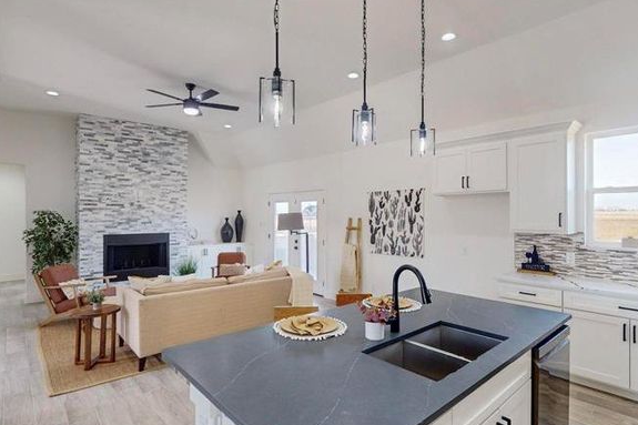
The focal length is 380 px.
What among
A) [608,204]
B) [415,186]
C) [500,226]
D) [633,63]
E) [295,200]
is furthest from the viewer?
[295,200]

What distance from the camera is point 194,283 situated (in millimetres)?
4540

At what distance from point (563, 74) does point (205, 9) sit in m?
3.23

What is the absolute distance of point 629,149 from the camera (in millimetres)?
3243

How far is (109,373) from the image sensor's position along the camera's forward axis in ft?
13.8

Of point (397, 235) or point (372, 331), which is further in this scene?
point (397, 235)

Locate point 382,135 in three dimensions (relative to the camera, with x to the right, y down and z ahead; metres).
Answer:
(1.00, -1.14, 5.62)

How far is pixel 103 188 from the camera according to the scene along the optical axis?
783cm

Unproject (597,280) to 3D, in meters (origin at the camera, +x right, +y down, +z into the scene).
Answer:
(2.77, 0.68, 3.30)

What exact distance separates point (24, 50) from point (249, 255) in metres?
5.56

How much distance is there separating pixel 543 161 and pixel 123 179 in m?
7.33

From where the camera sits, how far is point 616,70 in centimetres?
298

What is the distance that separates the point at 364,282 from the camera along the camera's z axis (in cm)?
626

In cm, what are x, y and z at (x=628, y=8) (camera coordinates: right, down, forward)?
(232, -154, 246)

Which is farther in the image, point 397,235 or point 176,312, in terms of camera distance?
point 397,235

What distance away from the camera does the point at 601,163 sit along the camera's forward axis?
3446 millimetres

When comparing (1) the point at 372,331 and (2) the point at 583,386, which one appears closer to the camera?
(1) the point at 372,331

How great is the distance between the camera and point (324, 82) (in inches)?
189

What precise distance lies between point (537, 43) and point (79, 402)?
501 centimetres

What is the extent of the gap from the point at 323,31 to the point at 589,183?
3.06 meters

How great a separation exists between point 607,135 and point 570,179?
61 cm

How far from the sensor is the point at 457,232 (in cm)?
478

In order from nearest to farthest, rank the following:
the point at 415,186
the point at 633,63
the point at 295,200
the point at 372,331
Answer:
1. the point at 372,331
2. the point at 633,63
3. the point at 415,186
4. the point at 295,200
